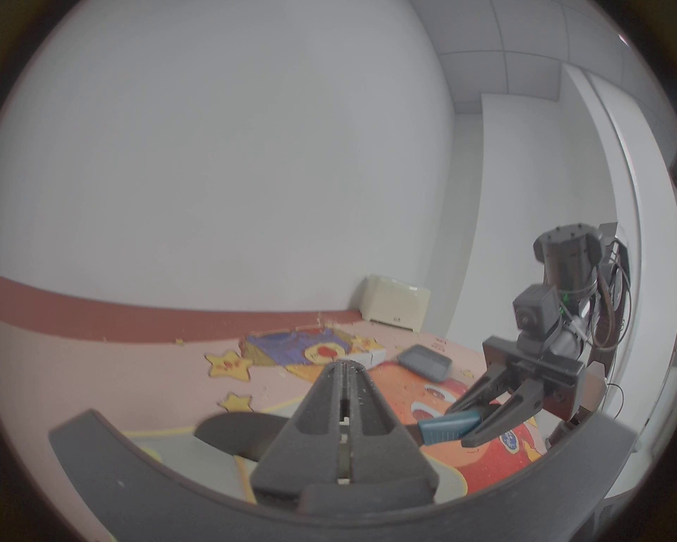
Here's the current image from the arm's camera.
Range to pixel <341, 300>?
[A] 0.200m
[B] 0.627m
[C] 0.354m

B

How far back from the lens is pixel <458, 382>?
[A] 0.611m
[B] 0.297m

B

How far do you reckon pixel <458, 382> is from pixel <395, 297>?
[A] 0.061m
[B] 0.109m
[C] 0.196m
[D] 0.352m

D

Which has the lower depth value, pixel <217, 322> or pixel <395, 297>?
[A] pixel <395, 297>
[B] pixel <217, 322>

B

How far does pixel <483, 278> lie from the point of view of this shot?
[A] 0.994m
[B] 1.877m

A

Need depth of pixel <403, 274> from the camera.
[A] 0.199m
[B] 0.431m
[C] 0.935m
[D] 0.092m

C

